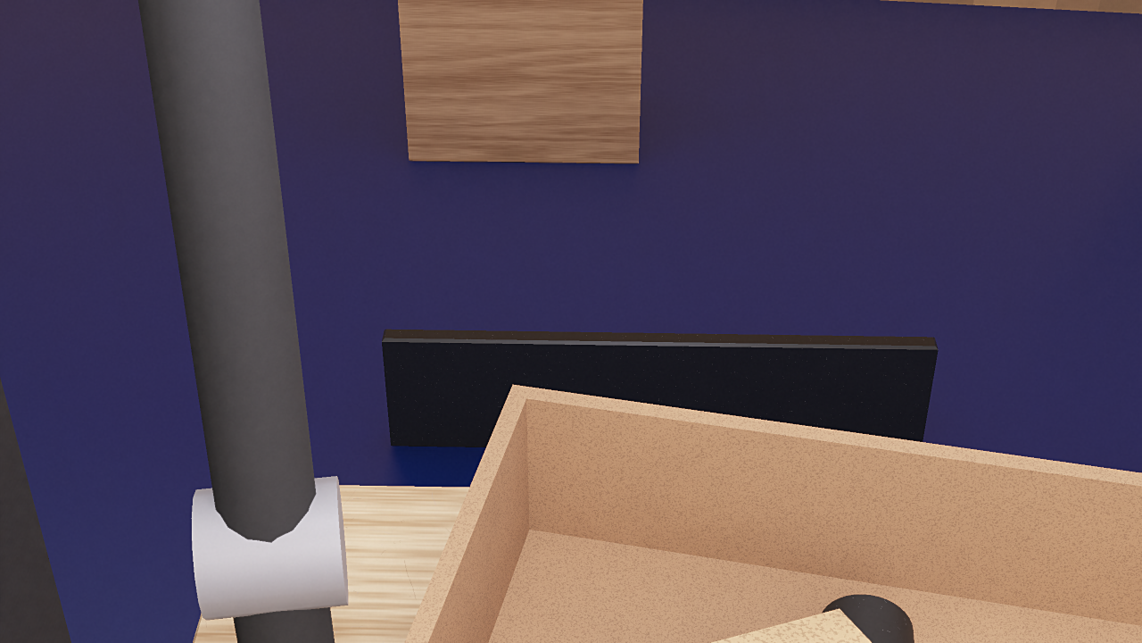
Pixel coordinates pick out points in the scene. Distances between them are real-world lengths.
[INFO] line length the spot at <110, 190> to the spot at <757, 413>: 1.43 m
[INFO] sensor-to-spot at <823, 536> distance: 1.04 m
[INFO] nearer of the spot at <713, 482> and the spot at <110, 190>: The spot at <713, 482>
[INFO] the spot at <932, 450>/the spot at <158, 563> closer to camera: The spot at <932, 450>
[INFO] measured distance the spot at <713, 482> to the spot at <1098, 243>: 2.09 m
